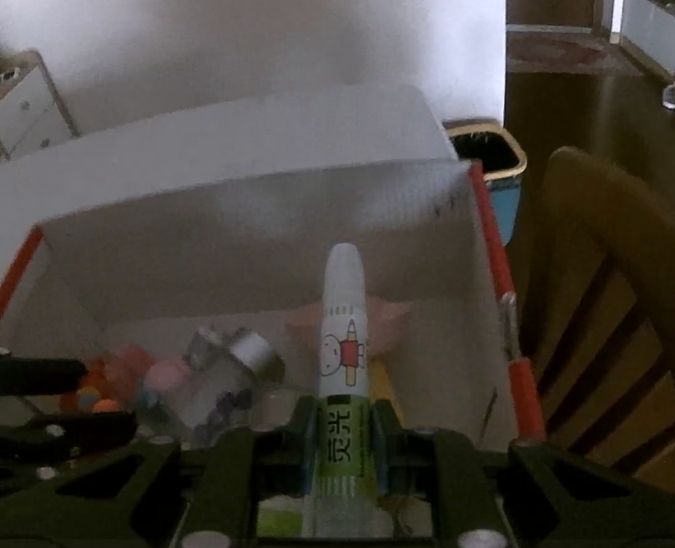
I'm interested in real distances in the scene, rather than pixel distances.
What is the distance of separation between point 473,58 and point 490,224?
3.617ft

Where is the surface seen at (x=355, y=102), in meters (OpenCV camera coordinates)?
(0.019, -0.187, 0.491)

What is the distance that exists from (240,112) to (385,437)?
490mm

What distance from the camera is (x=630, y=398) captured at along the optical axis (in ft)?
1.041

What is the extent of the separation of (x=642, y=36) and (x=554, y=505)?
2.776 metres

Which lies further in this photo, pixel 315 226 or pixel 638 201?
pixel 638 201

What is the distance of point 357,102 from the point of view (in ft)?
1.609

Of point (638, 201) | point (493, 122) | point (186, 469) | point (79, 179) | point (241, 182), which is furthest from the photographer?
point (493, 122)

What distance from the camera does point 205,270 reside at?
28.8 cm

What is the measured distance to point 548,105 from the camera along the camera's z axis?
1.789 metres

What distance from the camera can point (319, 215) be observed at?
255mm

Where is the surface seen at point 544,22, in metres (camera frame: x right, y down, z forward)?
(1.168, -1.461, 2.236)

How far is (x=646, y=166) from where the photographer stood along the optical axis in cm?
146.2

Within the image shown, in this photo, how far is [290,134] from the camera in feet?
1.529

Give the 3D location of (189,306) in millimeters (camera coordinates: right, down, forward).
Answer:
(-102, 22, 314)

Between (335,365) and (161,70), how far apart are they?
48.49 inches

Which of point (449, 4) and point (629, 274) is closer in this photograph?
point (629, 274)

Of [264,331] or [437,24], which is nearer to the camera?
[264,331]

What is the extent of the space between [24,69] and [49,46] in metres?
0.096

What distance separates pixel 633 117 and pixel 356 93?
1.791m

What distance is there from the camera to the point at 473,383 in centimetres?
25.1

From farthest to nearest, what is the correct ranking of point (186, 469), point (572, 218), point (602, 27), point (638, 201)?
point (602, 27), point (572, 218), point (638, 201), point (186, 469)

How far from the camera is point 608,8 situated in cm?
204.4
